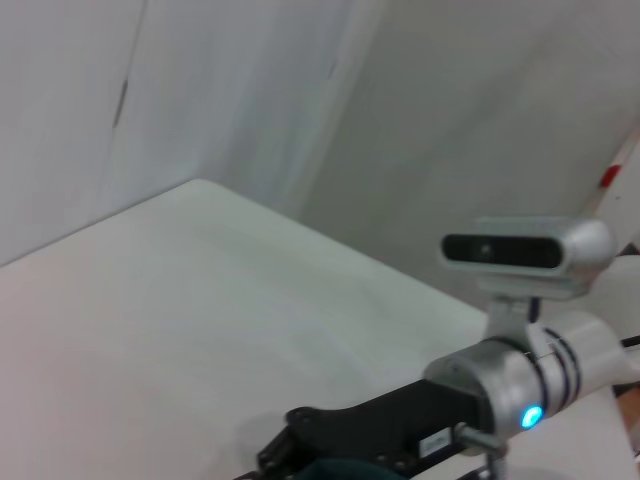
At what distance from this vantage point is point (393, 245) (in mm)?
1651

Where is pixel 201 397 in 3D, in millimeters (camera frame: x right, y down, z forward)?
(-82, 113, 446)

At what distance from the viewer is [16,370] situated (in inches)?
15.76

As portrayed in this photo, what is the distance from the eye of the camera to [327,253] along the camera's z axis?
741 mm

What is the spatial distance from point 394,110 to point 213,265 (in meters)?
1.01

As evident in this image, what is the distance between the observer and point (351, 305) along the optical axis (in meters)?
0.65

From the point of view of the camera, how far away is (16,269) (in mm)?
487

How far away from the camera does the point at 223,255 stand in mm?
638

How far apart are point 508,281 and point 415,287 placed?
39.5 cm

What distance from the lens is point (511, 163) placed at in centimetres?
152.7

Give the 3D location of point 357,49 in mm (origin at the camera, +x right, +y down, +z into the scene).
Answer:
(92, -410, 1295)

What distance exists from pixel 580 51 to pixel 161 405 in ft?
4.40

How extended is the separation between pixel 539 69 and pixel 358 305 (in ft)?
3.38

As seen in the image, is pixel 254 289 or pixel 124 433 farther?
pixel 254 289

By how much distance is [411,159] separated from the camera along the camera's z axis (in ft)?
5.09

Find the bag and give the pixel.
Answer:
[340,470]

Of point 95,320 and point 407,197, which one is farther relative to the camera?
point 407,197
